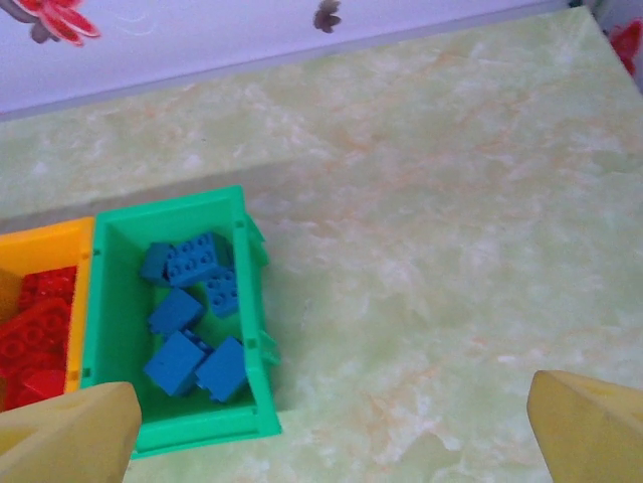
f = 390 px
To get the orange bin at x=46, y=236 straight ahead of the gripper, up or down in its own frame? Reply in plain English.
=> For pointing at the orange bin at x=46, y=236, the required vertical shift in gripper coordinates is down.
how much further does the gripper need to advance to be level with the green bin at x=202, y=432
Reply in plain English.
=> The forward offset of the green bin at x=202, y=432 from the gripper's fingertips along the approach axis is 4.9 in.
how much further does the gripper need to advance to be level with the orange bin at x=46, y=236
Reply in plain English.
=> The forward offset of the orange bin at x=46, y=236 from the gripper's fingertips along the approach axis is 8.4 in.
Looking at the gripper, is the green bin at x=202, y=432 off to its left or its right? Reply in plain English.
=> Horizontally, the green bin at x=202, y=432 is offset from the gripper to the left.
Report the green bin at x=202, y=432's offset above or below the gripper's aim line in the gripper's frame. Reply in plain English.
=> The gripper's vertical error to the green bin at x=202, y=432, expressed in its own frame, is 6.5 in down.
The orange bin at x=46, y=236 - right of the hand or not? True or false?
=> false
